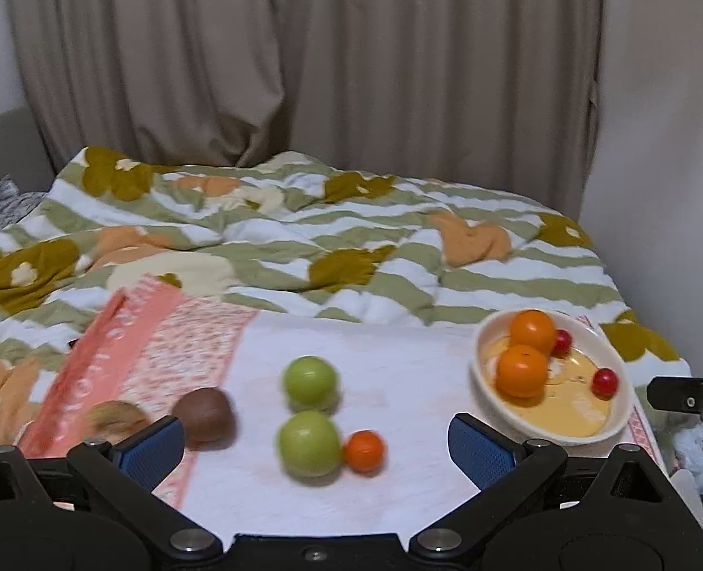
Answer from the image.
**From the camera's point of view, which is nearer: the spot at [485, 220] or the spot at [541, 139]?**
The spot at [485, 220].

**Guess how far the spot at [271, 448] is from the lens. In centimeters, please.**
35.6 cm.

**If I'm looking through this camera, how far away is the spot at [578, 487], in centimeters?**
8.6 cm.

**What distance separates the spot at [163, 347] from the camera, in centimeters?**
45.3 cm.

**How far back from the lens is the spot at [121, 149], in centimeters?**
140.9 cm.

